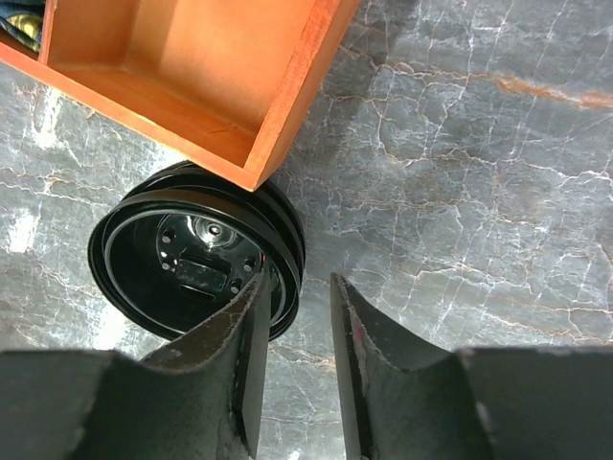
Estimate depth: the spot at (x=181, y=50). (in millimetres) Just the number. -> 166
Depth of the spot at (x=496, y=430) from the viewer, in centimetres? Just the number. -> 3.0
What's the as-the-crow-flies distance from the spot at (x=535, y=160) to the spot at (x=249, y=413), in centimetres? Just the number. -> 15.5
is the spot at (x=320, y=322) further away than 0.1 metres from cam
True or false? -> true
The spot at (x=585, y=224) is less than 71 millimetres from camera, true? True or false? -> false
